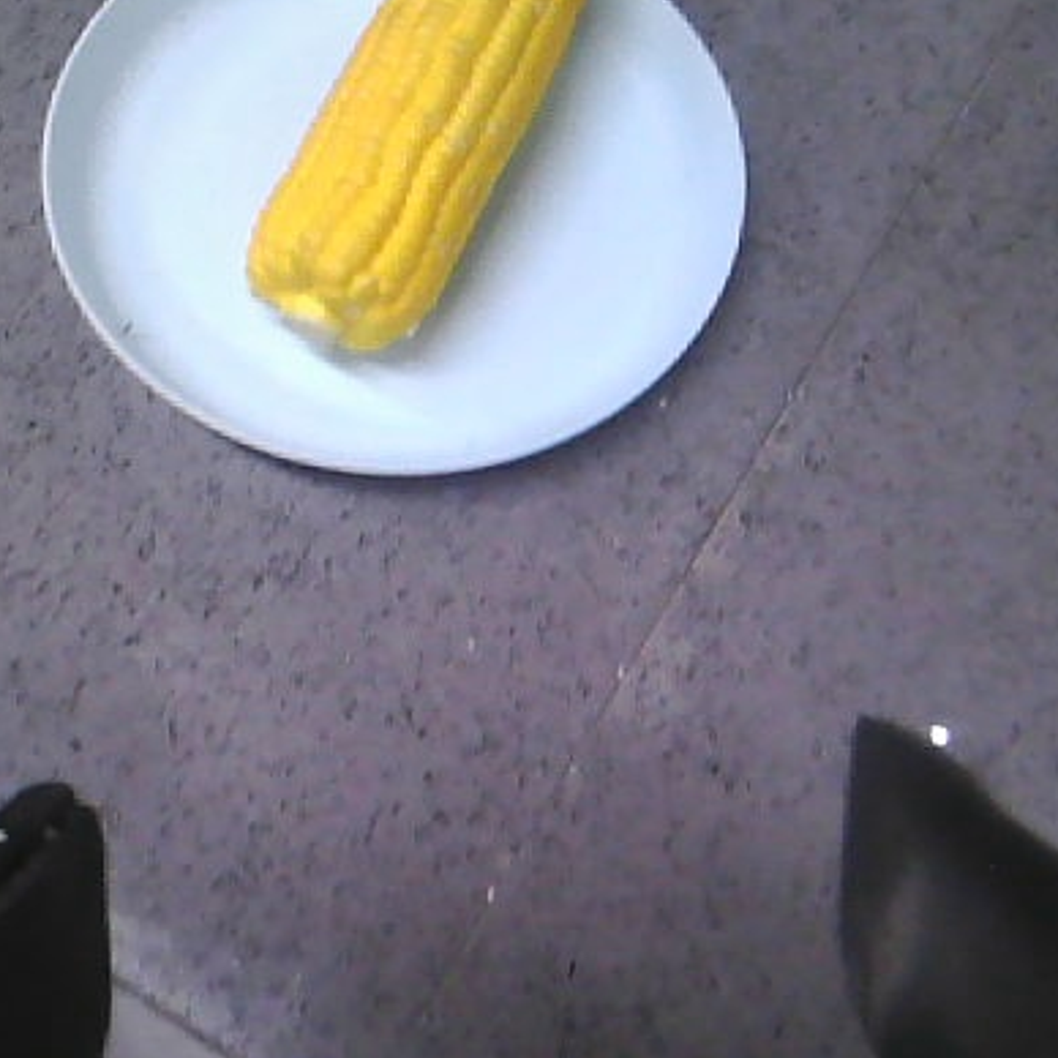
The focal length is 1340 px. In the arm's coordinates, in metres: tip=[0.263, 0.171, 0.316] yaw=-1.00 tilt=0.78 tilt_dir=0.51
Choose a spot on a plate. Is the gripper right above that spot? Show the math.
Plate: pixel (189, 88)
Going straight down, the gripper lands at: (446, 1020)
Offset right in the image ~ -0.069 m
Offset up in the image ~ 0.245 m
Image right, in the arm's axes = (cos(yaw), sin(yaw)) = (cos(-1.00), sin(-1.00)) = (0.540, -0.841)
Image up, in the arm's axes = (-sin(yaw), cos(yaw)) = (0.841, 0.540)
Move = offset right * image right + offset up * image up = -0.069 * (0.540, -0.841) + 0.245 * (0.841, 0.540) = (0.169, 0.190) m
Goal = tip + move = (0.263, 0.171) + (0.169, 0.190) = (0.432, 0.361) m
Length of the move = sqrt(0.169**2 + 0.190**2) = 0.254 m
Lined up (within 0.02 m)? 0.254 >= 0.02, so no
